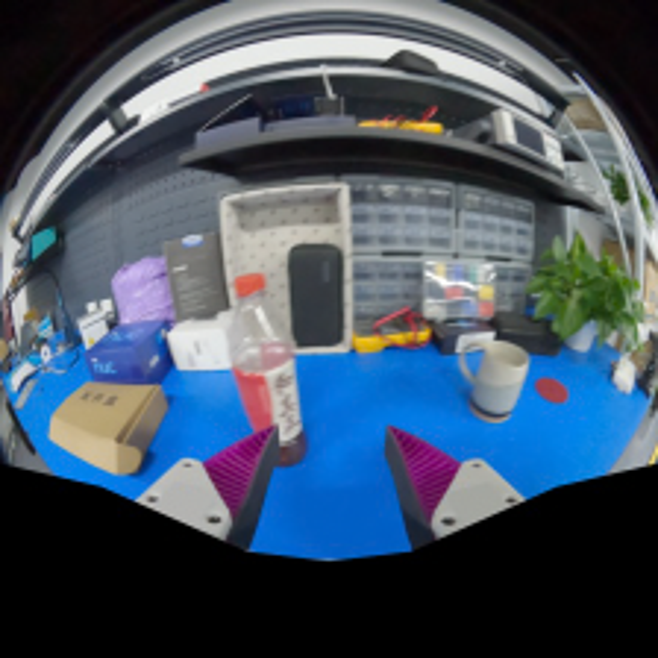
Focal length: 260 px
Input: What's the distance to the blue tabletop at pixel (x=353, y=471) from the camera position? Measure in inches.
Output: 10.9
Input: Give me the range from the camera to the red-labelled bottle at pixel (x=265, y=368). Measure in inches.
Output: 8.9
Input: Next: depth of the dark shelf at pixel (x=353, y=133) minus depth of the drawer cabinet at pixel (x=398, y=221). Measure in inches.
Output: -7.4
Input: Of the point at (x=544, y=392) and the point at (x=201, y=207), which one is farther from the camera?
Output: point at (x=201, y=207)
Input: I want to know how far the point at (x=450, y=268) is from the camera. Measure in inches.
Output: 20.8
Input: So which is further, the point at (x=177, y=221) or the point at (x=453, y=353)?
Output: point at (x=177, y=221)
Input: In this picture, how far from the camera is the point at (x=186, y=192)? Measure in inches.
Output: 24.9
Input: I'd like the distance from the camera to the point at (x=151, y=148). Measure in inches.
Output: 21.5
